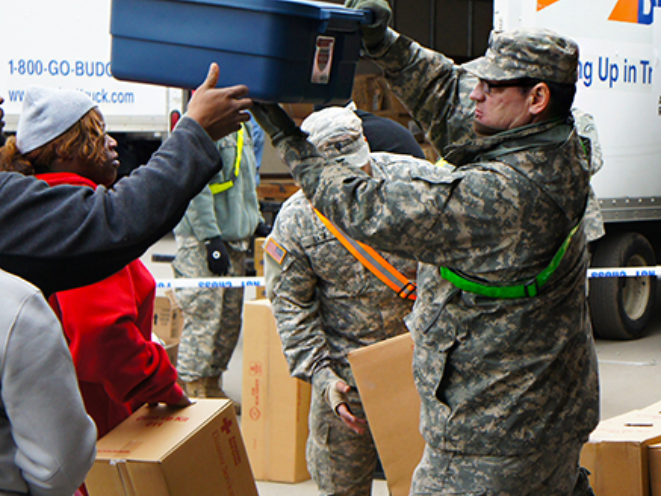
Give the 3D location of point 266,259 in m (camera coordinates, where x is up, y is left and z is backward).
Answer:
(-0.04, 0.21, -4.08)

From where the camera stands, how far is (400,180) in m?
2.65

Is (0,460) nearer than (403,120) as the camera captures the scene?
Yes

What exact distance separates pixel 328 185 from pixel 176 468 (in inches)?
27.9

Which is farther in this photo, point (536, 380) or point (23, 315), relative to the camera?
point (536, 380)

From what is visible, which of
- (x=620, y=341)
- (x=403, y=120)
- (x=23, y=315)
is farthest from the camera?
(x=403, y=120)

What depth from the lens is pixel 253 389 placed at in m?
5.89

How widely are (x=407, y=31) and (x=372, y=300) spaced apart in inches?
323

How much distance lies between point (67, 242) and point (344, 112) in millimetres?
1597

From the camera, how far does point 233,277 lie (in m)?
6.88

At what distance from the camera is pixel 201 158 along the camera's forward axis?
2.32 meters

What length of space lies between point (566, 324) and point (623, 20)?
5869 millimetres

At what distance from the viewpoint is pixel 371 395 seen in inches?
139

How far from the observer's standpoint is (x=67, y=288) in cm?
236

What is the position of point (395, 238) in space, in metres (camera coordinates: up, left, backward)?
(0.02, -0.14, -2.62)

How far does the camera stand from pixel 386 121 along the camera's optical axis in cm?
522

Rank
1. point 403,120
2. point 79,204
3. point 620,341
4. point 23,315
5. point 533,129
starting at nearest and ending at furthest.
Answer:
point 23,315
point 79,204
point 533,129
point 620,341
point 403,120

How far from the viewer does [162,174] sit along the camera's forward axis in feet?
7.52

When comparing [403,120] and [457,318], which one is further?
[403,120]

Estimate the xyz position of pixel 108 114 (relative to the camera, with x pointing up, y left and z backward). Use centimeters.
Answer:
(117, 194, -1102)

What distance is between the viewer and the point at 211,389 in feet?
21.5

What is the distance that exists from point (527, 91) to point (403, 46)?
0.43 meters

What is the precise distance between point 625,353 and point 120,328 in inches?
240
